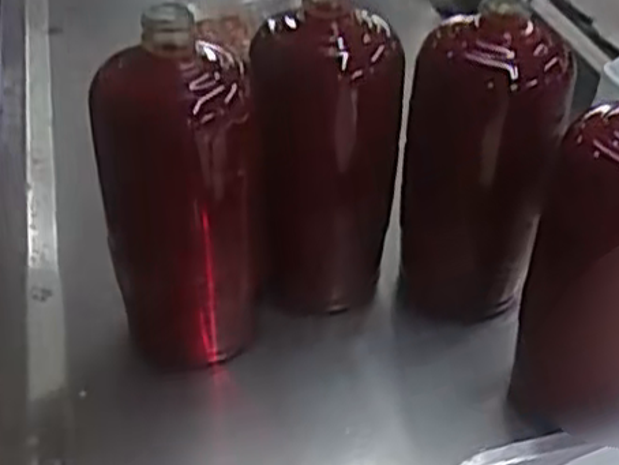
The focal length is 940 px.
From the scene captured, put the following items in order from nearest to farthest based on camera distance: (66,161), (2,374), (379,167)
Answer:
1. (2,374)
2. (379,167)
3. (66,161)

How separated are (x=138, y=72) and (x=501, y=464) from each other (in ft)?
0.838

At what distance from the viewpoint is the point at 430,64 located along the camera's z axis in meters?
0.525

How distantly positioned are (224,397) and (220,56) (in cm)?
18.4

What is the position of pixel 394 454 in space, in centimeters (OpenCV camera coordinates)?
(4.5, 11.8, 49.1)

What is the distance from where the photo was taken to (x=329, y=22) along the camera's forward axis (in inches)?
19.61

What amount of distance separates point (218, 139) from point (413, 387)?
0.185 m

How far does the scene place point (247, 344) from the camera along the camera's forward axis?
0.533 metres

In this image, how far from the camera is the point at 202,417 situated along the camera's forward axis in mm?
504

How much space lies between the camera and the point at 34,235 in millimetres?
630

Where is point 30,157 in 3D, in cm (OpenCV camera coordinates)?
(-20.8, -5.6, 70.6)

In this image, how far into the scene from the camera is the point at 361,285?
0.571 meters

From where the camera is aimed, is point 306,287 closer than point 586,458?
No

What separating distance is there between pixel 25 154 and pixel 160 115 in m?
0.289

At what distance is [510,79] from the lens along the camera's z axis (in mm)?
494

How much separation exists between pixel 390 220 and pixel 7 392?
0.236 m

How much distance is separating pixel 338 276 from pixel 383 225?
40mm

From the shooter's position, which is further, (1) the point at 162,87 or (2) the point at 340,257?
(2) the point at 340,257

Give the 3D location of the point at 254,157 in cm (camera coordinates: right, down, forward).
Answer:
(-2.8, -3.9, 48.8)

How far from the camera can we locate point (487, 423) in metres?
0.520

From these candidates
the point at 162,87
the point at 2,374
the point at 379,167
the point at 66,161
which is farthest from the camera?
the point at 66,161

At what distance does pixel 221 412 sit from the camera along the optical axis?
0.509 meters

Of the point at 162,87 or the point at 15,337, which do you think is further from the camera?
the point at 15,337
